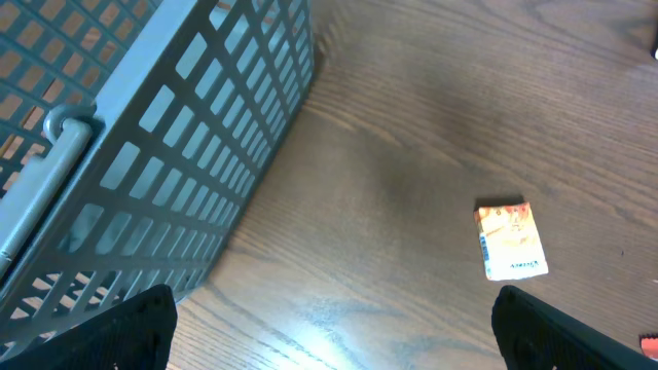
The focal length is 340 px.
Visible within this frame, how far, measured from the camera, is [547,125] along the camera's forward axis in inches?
15.50

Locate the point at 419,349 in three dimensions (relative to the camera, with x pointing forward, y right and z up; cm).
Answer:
(34.6, 9.2, -17.1)

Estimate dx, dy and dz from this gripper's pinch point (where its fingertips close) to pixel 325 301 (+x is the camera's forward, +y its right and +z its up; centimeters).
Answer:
(27.3, -0.6, -9.5)

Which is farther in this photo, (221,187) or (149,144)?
(221,187)

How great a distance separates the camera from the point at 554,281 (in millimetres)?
348

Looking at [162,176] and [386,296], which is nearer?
[162,176]

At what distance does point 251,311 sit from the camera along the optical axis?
37.4cm

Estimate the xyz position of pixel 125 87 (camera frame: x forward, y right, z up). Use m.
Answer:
(0.139, -0.086, 0.041)

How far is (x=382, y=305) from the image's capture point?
0.361 meters

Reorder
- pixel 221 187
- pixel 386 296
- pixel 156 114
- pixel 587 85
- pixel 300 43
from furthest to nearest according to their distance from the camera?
1. pixel 587 85
2. pixel 386 296
3. pixel 300 43
4. pixel 221 187
5. pixel 156 114

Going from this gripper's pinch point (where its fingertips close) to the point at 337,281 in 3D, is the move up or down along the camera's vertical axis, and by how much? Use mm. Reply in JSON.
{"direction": "down", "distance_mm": 73}

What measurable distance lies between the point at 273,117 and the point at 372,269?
7.71 inches

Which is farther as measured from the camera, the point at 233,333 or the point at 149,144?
the point at 233,333

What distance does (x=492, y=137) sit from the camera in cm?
39.7

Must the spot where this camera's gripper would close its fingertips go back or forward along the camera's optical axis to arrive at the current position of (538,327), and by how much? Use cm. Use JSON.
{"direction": "back", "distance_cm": 2.1}

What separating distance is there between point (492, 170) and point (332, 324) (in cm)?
25.2

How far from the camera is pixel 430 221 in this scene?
37.9cm

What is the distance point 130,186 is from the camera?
183 millimetres

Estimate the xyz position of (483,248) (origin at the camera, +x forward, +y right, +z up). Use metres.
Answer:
(0.348, 0.160, -0.066)

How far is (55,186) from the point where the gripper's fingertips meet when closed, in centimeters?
11.2

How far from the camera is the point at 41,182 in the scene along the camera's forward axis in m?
0.122

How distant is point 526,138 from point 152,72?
1.299 feet

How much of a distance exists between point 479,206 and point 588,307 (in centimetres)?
14.5

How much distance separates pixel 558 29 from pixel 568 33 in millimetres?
12

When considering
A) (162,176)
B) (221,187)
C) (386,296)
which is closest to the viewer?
(162,176)

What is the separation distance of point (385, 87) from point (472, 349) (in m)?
0.317

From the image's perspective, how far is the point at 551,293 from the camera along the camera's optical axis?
34.5 cm
